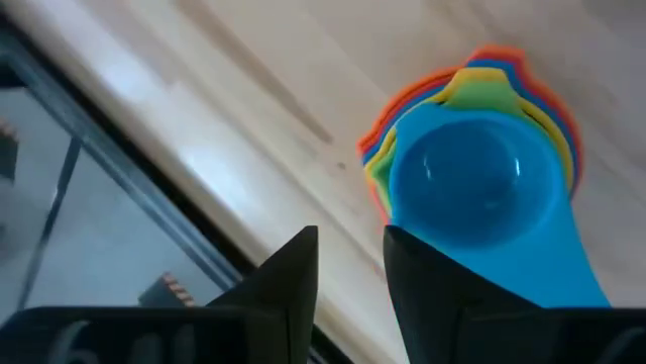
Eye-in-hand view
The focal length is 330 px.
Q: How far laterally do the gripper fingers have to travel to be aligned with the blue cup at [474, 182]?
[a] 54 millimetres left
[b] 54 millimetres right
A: b
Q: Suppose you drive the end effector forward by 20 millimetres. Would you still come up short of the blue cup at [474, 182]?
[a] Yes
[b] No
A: a
